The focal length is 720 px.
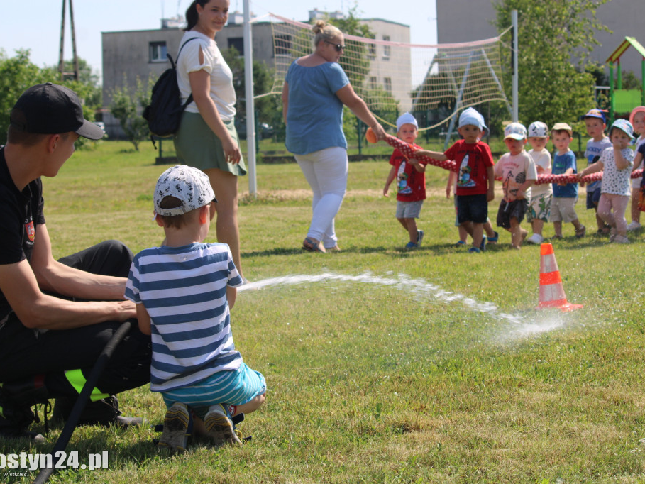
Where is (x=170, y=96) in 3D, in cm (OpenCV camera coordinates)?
(-123, -118, 581)

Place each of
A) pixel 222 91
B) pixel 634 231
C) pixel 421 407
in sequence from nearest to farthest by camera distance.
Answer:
pixel 421 407 < pixel 222 91 < pixel 634 231

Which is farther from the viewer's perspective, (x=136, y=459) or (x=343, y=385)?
(x=343, y=385)

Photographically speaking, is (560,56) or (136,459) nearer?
(136,459)

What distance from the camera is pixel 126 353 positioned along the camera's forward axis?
3.14 metres

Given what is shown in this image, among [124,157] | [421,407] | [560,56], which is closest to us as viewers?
[421,407]

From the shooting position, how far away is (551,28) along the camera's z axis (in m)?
28.2

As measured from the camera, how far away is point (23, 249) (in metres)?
3.31

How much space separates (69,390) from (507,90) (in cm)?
2680

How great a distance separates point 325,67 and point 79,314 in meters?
5.33

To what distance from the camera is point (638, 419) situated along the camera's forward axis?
305 cm

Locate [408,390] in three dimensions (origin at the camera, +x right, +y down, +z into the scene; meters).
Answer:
(0.43, 0.75, 3.60)

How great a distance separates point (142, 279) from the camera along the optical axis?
2.97 m

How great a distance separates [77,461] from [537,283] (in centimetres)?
418

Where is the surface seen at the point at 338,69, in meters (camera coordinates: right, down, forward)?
(0.18, -1.89, 7.83)

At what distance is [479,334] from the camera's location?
14.8 ft

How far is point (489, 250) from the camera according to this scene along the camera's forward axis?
821 cm

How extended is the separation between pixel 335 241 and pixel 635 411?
538 centimetres

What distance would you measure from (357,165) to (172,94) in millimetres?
21500

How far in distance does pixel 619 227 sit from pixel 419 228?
9.15 ft

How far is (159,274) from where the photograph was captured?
2.96 m

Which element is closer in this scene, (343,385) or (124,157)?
(343,385)

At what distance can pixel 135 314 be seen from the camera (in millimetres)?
3296
